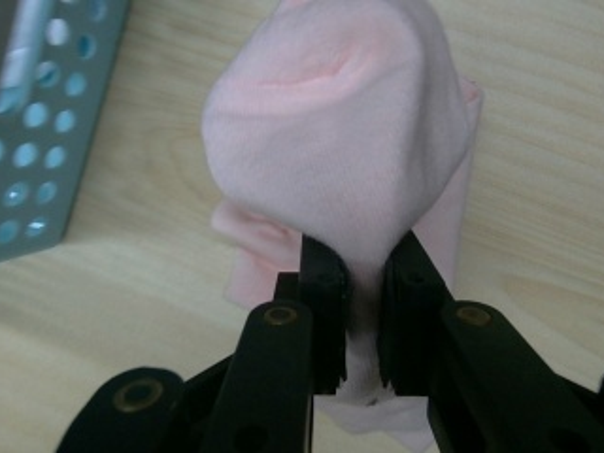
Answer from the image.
please estimate depth for pixel column 174, row 176
Report lengths in metres. 0.185 metres
what's the real distance pixel column 59, row 167 to pixel column 108, row 48
Report lengths in metres. 0.053 metres
What depth would a depth sensor at the camera report for pixel column 344, row 59? Report lengths in metres. 0.092 metres
Which is the far one, pixel column 59, row 167 or pixel column 17, row 119? pixel column 59, row 167
What's the distance to pixel column 108, row 48 from the camera position? Report lengths in metres. 0.173 metres
At what distance from the camera does pixel column 552, row 140 appear? Report lengths in metres. 0.164 metres
